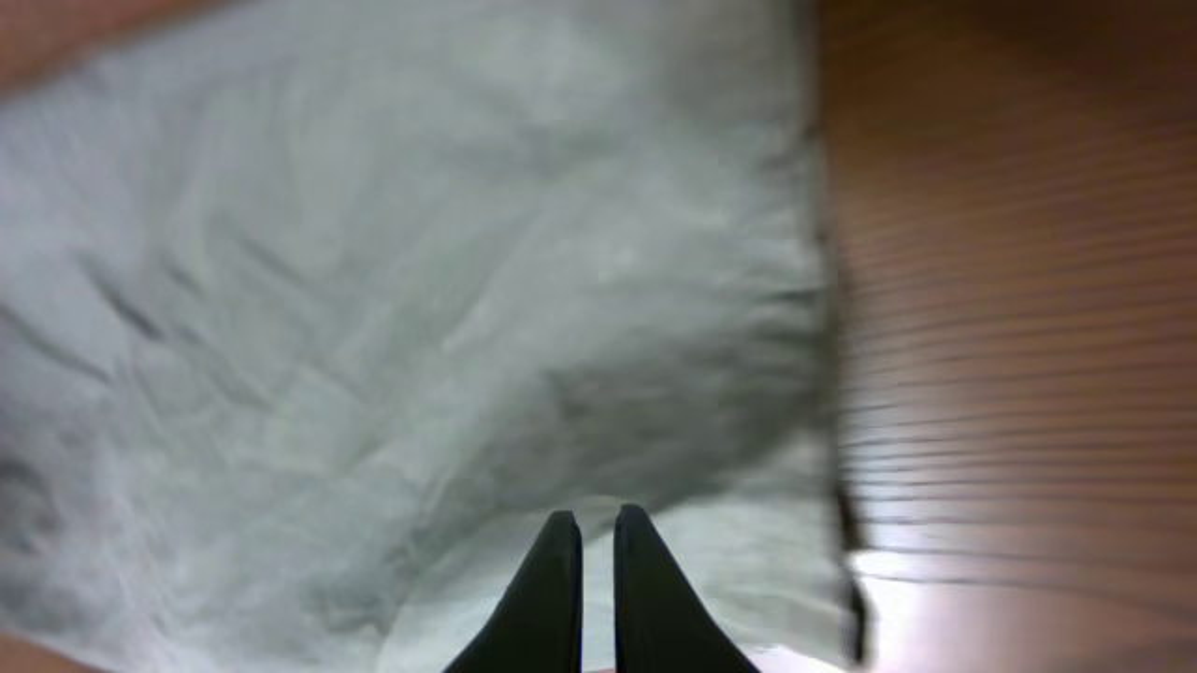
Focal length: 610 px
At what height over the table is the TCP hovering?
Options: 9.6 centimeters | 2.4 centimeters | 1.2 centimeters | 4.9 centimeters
9.6 centimeters
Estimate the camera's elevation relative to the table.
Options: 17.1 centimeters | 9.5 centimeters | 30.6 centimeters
17.1 centimeters
